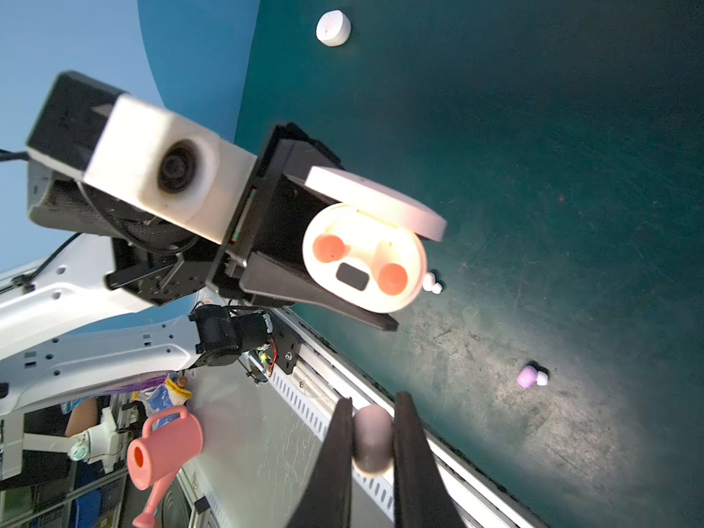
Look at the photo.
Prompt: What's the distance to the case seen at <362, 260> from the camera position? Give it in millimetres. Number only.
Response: 126

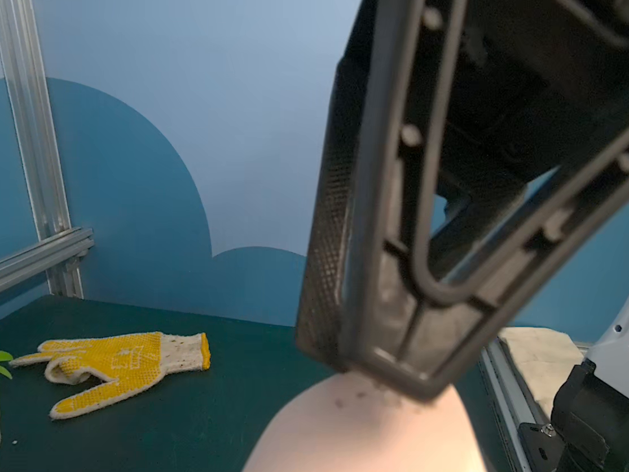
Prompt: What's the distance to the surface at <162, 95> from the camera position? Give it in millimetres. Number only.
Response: 603

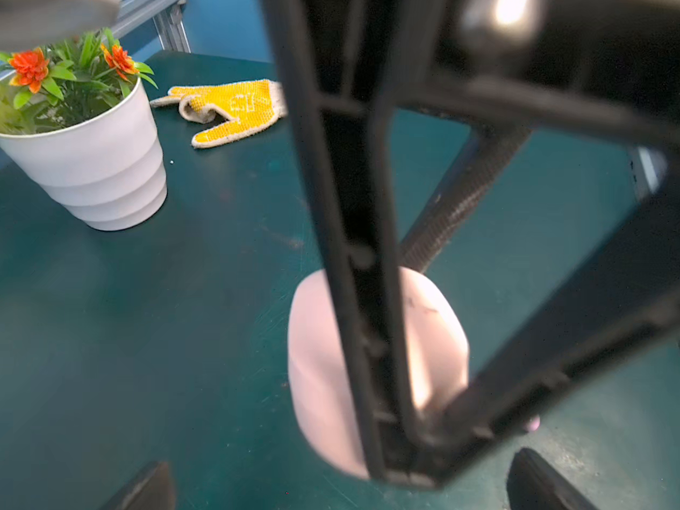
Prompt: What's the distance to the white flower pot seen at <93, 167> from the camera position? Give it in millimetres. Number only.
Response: 302

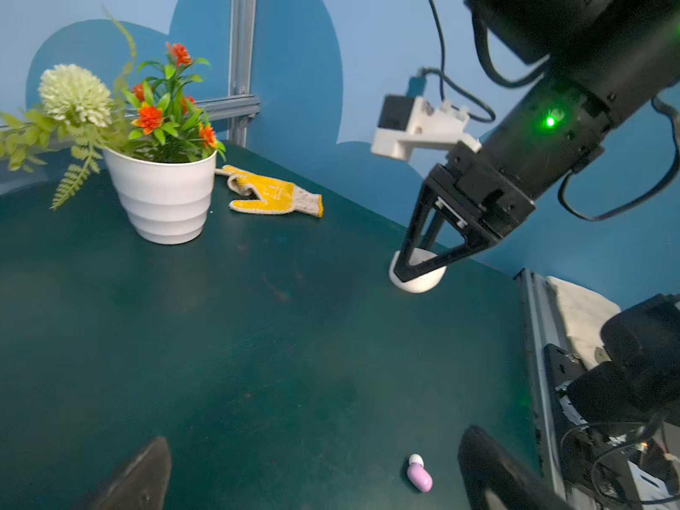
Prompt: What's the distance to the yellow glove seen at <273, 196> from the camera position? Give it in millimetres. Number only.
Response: 535

